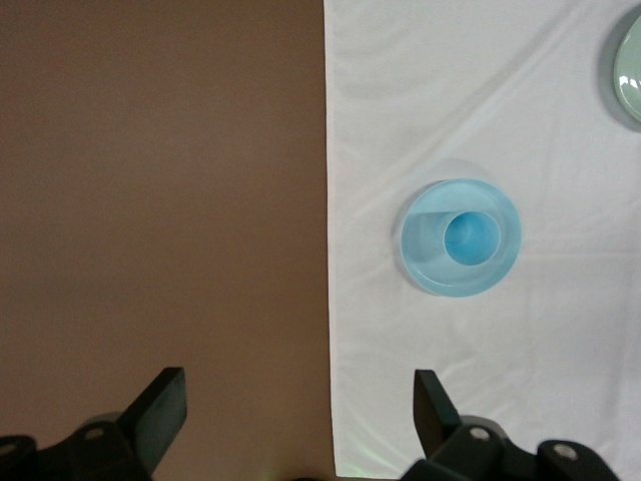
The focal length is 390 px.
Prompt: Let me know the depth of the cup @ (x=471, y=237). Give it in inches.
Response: 23.2 in.

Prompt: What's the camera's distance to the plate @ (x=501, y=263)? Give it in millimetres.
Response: 603 mm.

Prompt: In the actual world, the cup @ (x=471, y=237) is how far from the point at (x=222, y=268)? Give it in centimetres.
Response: 38.9 cm.

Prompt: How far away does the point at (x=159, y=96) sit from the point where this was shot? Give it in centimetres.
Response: 56.9 cm.

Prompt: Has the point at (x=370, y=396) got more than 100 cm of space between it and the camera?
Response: Nope.

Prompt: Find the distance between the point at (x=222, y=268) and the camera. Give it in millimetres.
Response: 619 mm.

